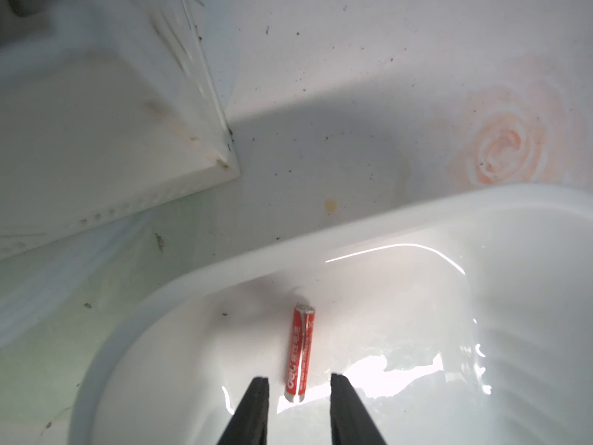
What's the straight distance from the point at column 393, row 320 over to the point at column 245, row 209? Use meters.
0.087 meters.
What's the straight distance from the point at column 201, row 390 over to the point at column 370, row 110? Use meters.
0.140 meters.
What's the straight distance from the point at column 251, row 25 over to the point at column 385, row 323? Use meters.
0.142 meters.
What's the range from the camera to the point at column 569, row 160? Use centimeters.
12.0 centimeters.
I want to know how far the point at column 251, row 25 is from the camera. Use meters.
0.114 meters.
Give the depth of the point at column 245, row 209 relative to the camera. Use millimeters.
117 millimeters.
